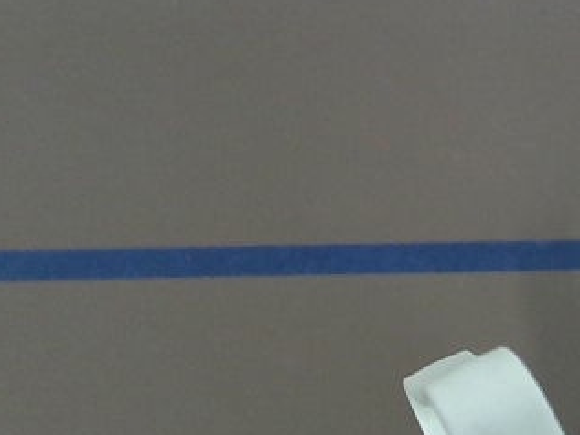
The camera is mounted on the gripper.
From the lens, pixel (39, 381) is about 27 cm away.
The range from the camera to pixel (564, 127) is 27 cm.
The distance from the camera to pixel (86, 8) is 29 cm.
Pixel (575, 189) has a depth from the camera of 27 cm.
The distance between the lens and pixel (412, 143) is 27 cm.
